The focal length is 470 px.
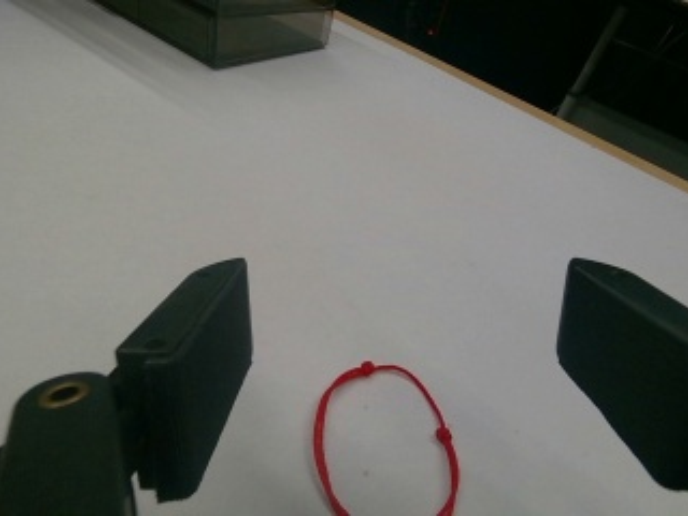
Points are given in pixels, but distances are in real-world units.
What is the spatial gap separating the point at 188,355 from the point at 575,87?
5.763 feet

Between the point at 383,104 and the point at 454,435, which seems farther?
the point at 383,104

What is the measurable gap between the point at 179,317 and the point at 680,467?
0.08 metres

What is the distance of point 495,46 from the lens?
70.02 inches

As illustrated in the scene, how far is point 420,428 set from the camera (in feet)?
0.51

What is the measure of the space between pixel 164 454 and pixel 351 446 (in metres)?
0.09

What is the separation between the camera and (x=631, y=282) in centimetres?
8.5

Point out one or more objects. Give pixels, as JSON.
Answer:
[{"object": "red string bracelet", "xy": [390, 441]}]

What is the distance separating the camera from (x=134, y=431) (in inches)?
2.48

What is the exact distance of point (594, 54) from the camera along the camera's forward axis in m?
1.45

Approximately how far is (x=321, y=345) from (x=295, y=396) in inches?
0.94

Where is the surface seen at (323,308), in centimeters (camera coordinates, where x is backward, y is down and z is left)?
(-18.8, 2.0, 0.8)

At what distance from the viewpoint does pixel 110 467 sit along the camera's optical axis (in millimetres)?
48

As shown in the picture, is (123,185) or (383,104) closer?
(123,185)

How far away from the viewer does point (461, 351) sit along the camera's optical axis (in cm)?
18.7

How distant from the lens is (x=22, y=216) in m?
0.19

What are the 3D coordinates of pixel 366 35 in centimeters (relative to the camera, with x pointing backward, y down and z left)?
(-49.5, -23.7, -2.4)

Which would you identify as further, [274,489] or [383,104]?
[383,104]
